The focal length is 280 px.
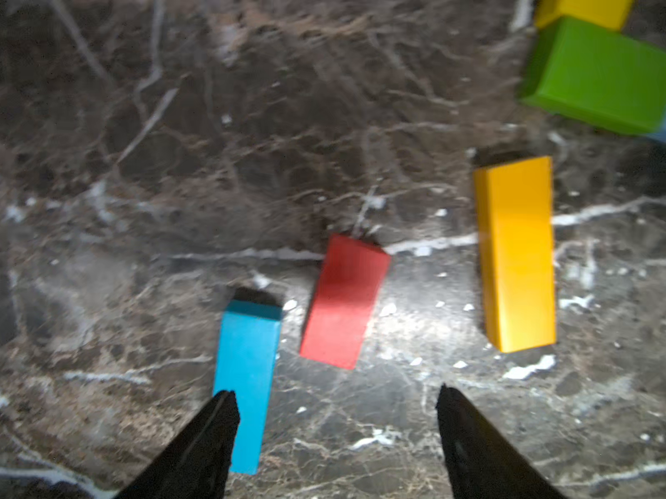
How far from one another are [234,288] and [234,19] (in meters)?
0.120

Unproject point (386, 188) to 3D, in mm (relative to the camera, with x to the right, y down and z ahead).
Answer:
(27, -29, 142)

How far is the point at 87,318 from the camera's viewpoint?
0.499 feet

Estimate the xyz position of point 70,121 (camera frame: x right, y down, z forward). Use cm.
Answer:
(-12.4, -5.7, 13.0)

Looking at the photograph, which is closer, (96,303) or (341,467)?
(96,303)

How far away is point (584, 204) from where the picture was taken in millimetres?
146

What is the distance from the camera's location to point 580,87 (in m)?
0.119

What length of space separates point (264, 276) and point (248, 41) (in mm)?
105

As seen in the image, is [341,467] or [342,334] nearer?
[342,334]

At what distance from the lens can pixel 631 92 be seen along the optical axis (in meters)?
0.120

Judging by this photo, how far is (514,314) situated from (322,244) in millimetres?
103

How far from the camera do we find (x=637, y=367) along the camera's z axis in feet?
0.558

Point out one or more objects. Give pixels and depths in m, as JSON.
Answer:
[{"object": "amber bar", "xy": [515, 255], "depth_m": 0.136}]

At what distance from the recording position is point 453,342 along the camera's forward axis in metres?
0.162

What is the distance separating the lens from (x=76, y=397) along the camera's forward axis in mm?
162

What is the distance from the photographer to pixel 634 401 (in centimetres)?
17.6

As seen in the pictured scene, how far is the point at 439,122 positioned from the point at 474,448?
12.4 cm
